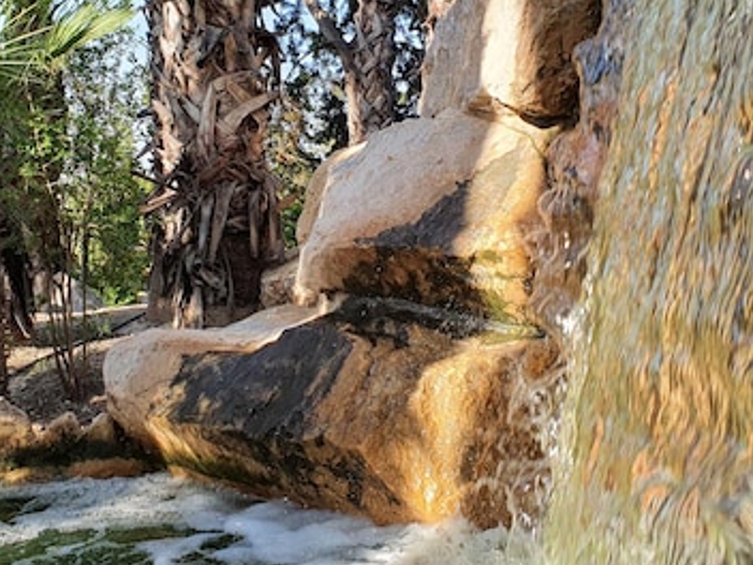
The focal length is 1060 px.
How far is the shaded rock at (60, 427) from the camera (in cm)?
514.5
